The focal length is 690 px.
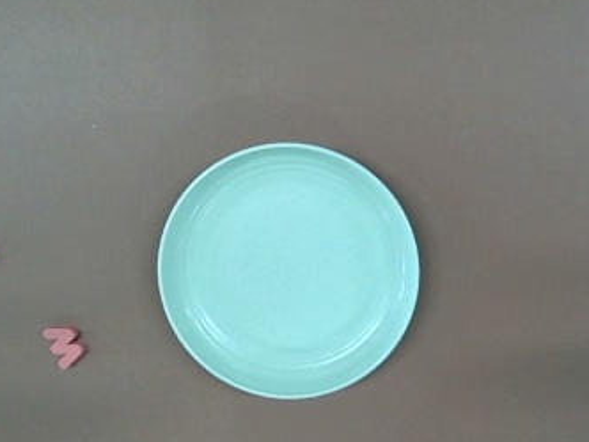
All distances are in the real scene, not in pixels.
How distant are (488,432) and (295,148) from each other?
28.1 cm

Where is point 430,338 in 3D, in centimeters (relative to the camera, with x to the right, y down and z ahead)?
(11.0, 9.5, 54.3)

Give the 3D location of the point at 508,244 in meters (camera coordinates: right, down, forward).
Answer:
(0.168, 0.018, 0.528)

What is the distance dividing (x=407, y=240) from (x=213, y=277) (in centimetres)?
15.5

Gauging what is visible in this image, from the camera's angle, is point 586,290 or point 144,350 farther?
point 144,350

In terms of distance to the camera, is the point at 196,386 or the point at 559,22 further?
the point at 196,386

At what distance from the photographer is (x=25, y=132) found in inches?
21.80

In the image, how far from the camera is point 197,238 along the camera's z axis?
1.778 ft

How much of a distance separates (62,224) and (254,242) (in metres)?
0.153

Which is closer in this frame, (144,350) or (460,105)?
(460,105)

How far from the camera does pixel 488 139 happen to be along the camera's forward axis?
0.519 m

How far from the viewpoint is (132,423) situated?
0.578 m

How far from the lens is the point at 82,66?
0.543 metres

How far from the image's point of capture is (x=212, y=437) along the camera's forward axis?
57.2 centimetres

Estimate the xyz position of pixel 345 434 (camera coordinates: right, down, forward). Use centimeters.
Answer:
(4.2, 17.8, 56.1)

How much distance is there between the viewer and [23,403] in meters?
0.584

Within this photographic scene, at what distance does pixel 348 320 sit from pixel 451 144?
159mm

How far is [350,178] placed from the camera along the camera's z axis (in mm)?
519

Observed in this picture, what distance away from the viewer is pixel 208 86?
53.5cm

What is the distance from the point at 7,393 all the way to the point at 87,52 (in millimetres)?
287

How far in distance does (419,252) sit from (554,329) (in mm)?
126
